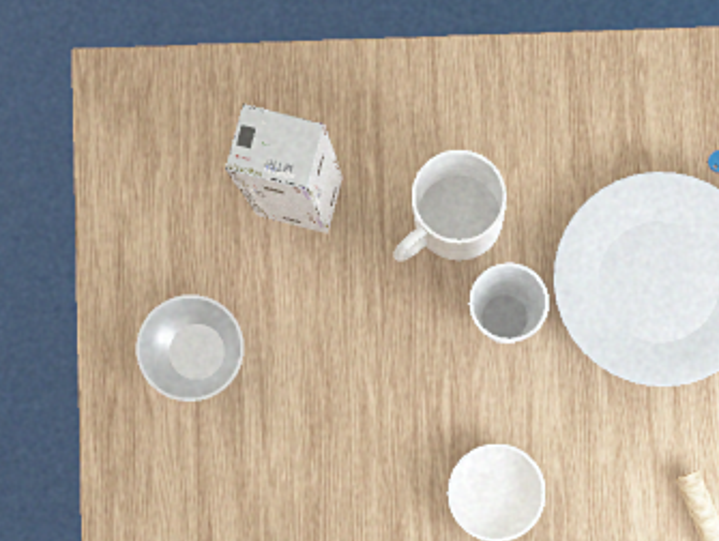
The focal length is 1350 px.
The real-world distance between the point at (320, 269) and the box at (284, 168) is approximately twenty centimetres.
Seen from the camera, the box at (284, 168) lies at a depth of one hundred twenty centimetres.
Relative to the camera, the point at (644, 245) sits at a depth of one hundred thirty-six centimetres.
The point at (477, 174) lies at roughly one hundred thirty-six centimetres from the camera.
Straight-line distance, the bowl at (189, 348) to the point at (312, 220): eighteen centimetres.
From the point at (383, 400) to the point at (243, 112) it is thirty-three centimetres.
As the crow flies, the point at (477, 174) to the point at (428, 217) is seven centimetres.
